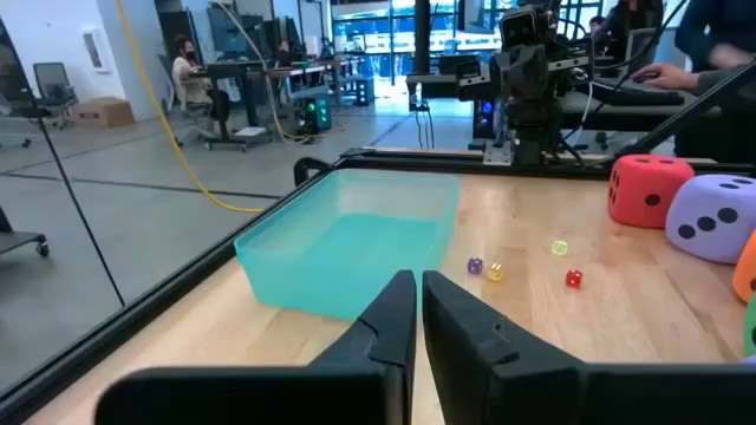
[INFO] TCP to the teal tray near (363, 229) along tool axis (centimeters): 39.8
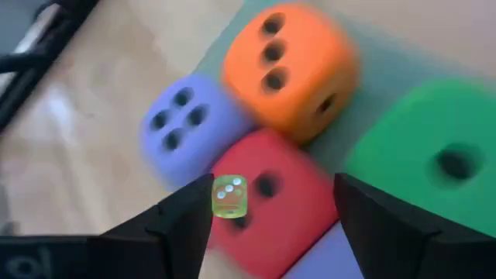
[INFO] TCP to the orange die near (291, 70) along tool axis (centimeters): 7.6
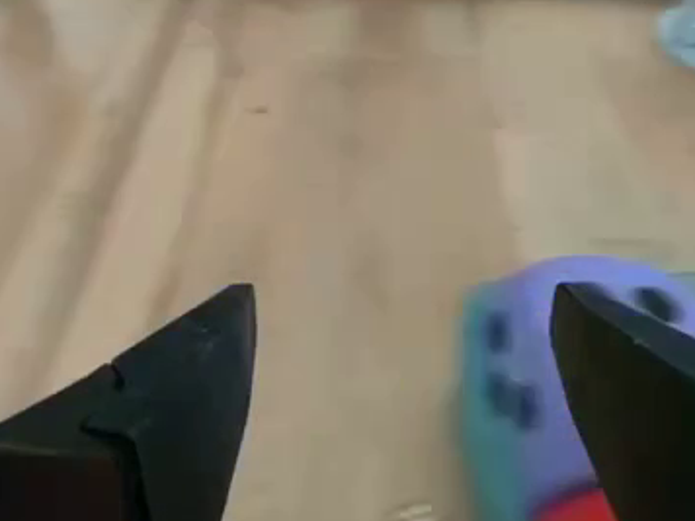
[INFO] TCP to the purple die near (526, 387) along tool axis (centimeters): 8.1
